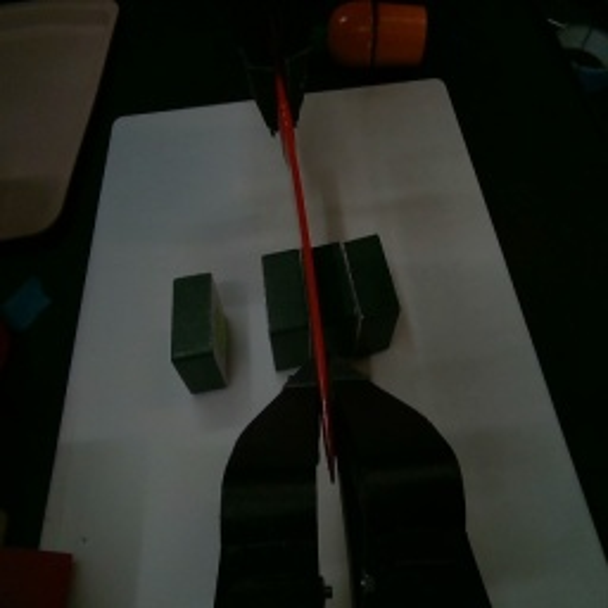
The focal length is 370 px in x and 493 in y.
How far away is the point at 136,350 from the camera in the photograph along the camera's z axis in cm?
19.5

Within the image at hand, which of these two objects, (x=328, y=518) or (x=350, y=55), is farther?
(x=350, y=55)

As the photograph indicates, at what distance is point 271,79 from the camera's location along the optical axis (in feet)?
0.572

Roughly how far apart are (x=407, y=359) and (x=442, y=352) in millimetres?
19

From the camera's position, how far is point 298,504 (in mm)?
71

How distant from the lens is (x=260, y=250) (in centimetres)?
21.6

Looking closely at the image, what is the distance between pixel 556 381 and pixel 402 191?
11.5 cm

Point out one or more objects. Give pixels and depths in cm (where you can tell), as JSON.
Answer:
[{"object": "single block", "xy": [205, 328], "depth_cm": 16.3}, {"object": "knife", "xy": [307, 252]}, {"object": "orange toy", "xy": [374, 24], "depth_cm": 24.7}]

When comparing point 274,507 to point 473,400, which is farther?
point 473,400

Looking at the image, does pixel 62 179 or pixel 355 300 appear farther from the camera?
pixel 62 179

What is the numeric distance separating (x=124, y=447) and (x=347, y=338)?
0.114m

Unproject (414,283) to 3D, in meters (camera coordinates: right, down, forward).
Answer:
(0.061, -0.011, 0.203)

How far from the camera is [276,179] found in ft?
0.772

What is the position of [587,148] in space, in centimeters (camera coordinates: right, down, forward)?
(18.5, -7.9, 23.6)

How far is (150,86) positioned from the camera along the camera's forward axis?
0.905ft

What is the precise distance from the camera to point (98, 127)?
262 millimetres

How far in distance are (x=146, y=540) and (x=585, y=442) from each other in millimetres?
203

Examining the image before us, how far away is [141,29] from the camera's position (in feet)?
0.998
